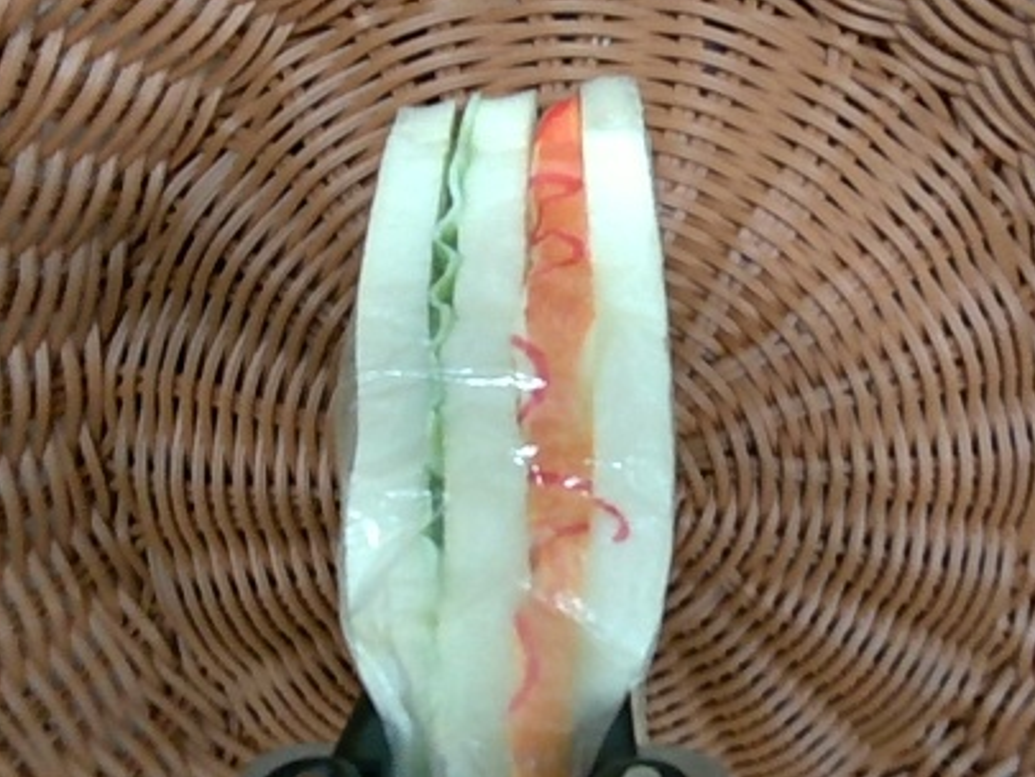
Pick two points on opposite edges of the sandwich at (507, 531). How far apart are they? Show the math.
Real size ≈ 4.6 cm
Endpoints: (343, 531), (673, 531)
Apparent size = 673 − 343 = 330 px
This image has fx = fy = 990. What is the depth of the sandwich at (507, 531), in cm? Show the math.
Depth = focal length × real size / apparent size = 990 × 4.6 / 330 = 13.8 cm
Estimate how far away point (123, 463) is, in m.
0.23
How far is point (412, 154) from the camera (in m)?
0.16
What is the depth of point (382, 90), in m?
0.21
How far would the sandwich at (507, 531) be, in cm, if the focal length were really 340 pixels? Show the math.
Depth = focal length × real size / apparent size = 340 × 4.6 / 330 = 4.7 cm
